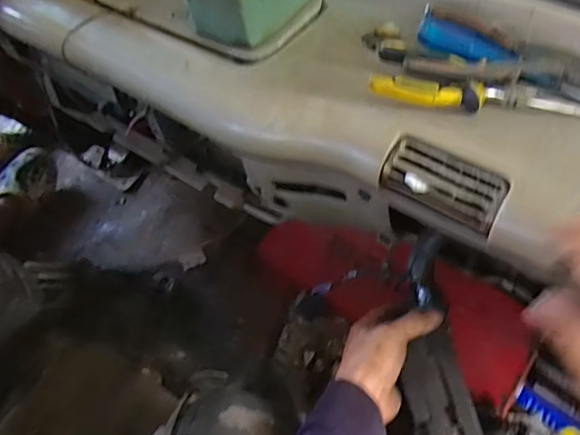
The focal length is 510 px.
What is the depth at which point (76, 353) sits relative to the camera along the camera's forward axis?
722 millimetres

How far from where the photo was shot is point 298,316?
3.179 ft

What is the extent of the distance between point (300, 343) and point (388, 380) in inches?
18.29

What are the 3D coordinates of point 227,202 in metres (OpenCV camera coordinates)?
(-0.085, -0.023, 0.737)

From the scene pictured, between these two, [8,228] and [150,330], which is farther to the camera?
[8,228]

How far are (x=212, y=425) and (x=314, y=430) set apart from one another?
9.2 centimetres

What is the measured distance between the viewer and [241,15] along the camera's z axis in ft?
1.649

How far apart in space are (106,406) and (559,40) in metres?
0.663

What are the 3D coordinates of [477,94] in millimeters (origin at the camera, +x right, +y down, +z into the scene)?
(164, -108, 428)

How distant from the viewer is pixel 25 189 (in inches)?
47.06

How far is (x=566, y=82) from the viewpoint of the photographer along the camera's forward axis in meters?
0.424

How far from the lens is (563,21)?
44.5 centimetres

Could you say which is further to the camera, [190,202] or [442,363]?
[190,202]

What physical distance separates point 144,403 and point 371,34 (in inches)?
21.45

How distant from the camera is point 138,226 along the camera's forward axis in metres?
1.185

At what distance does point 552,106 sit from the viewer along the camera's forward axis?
425 mm

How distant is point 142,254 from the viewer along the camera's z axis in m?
1.132

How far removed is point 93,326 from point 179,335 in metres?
0.186

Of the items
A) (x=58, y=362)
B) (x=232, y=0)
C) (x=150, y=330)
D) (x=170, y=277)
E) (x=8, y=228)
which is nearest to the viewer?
(x=232, y=0)

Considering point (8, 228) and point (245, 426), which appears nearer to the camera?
point (245, 426)

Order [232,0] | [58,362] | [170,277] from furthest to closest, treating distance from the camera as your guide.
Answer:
[170,277] → [58,362] → [232,0]

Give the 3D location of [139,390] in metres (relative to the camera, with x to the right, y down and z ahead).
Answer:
(-0.193, 0.225, 0.707)

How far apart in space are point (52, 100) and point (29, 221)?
42.4 cm
